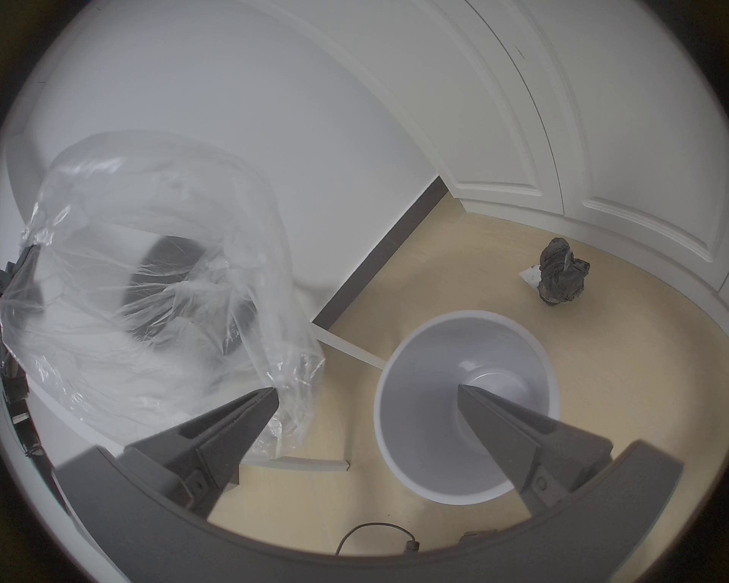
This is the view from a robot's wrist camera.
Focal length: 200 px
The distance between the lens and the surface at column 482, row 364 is 33.1cm.
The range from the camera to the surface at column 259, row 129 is 50.3cm.
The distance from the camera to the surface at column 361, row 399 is 58.0cm.
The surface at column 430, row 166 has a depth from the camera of 76.3cm.
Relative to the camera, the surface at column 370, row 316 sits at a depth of 78.2cm.
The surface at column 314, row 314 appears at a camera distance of 90.4cm.
